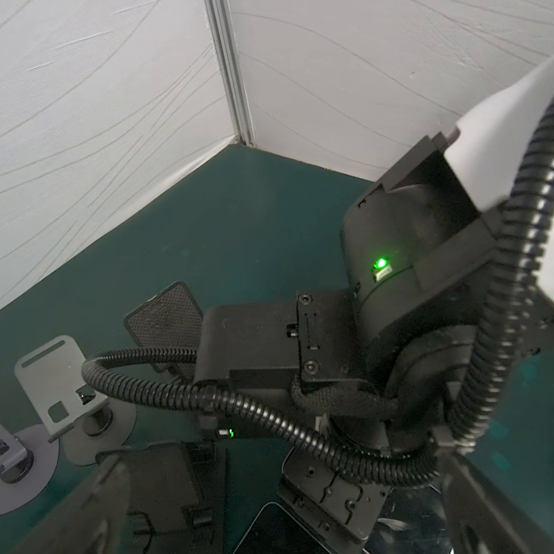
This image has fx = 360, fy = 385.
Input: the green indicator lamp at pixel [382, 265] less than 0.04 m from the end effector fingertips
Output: No.
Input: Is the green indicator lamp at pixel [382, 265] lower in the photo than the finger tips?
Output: No.
